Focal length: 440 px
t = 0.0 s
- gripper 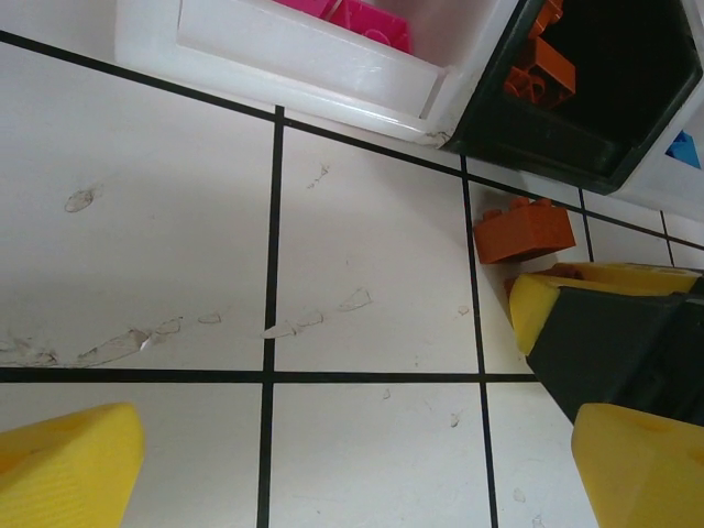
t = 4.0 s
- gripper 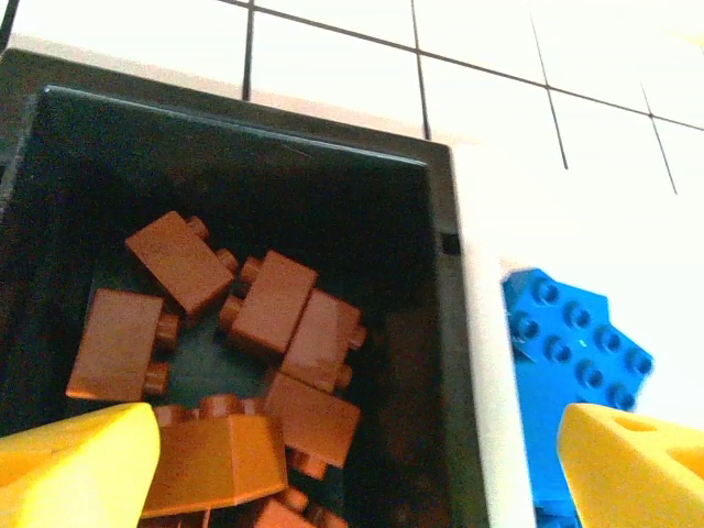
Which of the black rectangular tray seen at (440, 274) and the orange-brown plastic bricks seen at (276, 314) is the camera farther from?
The orange-brown plastic bricks
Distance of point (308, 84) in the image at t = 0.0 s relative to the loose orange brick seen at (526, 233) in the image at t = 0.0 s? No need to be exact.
11 centimeters
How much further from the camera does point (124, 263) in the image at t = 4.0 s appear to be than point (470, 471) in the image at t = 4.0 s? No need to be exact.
5 centimeters
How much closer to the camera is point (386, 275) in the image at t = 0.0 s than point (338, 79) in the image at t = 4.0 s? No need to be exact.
5 centimeters
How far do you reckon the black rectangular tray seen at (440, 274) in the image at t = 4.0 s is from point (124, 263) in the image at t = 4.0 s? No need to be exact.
12 centimeters
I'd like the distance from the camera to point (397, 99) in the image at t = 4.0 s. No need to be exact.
24 centimeters
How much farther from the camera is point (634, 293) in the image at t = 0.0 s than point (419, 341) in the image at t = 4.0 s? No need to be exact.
3 centimeters
